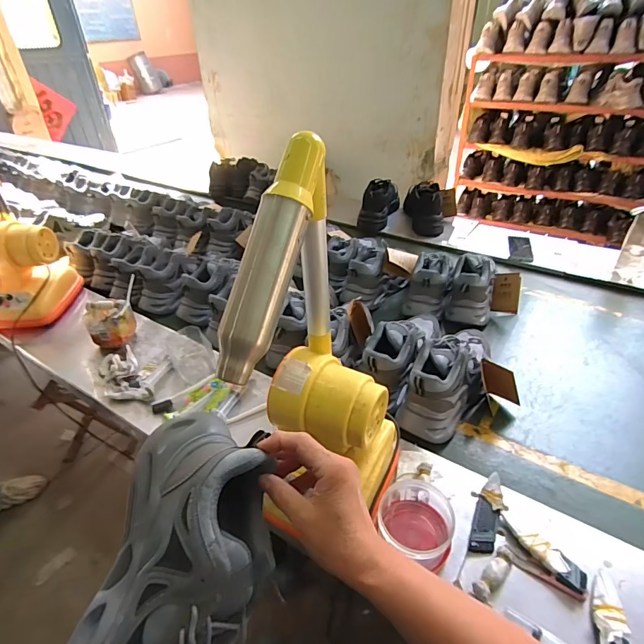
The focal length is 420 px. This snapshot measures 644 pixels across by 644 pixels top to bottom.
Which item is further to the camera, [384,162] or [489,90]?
[489,90]

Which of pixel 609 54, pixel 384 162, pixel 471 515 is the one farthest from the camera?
pixel 609 54

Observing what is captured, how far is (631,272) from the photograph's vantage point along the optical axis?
1127 millimetres

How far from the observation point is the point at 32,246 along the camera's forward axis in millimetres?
1011

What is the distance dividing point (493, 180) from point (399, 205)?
1261 mm

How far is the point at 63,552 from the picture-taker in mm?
1291

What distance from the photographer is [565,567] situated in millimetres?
543

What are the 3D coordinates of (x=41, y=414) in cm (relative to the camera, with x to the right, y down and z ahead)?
(-125.7, 41.6, 186.1)

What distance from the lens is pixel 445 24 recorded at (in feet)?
4.820

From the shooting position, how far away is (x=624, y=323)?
103.4 cm

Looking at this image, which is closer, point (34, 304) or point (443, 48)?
point (34, 304)

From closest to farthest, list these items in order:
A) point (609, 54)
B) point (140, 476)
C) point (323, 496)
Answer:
1. point (323, 496)
2. point (140, 476)
3. point (609, 54)

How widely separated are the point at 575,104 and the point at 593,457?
222.2 cm

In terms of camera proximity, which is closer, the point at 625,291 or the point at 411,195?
the point at 625,291

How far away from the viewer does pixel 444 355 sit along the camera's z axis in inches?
31.54

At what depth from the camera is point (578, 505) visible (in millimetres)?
664

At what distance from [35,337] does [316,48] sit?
152.0 centimetres

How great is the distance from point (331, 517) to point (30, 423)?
199.6 cm

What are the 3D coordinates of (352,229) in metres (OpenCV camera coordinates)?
(0.111, -0.337, 1.508)

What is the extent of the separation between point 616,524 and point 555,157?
88.69 inches

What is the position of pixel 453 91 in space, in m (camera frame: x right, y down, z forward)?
(0.531, -0.930, 1.677)

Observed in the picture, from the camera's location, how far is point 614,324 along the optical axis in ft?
3.403

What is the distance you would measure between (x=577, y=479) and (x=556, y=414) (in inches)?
5.52
